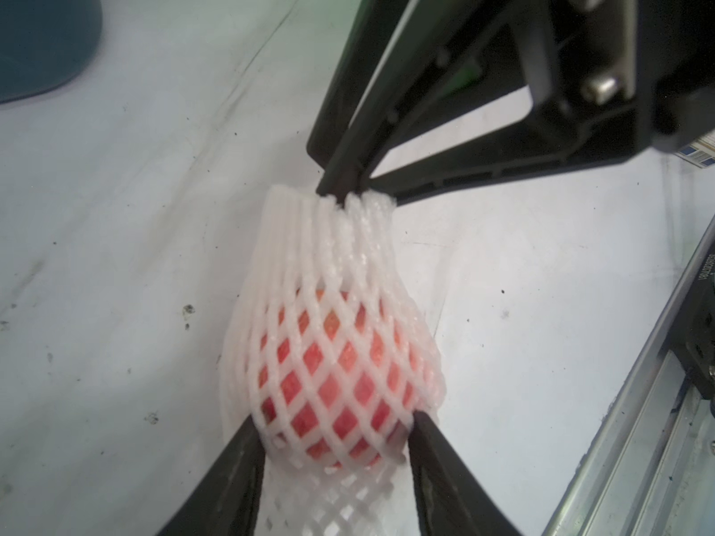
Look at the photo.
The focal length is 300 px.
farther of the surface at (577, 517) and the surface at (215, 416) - the surface at (577, 517)
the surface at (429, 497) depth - 8 cm
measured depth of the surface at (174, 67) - 14 cm
